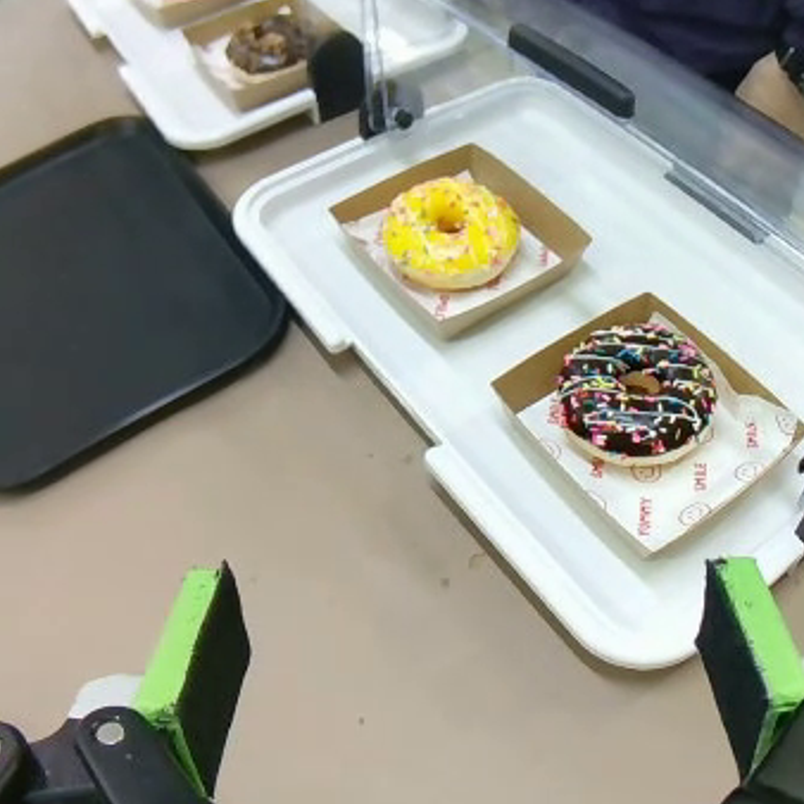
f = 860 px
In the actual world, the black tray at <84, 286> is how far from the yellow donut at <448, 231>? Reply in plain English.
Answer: I get 27.9 centimetres.
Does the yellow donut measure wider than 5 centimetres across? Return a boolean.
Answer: True
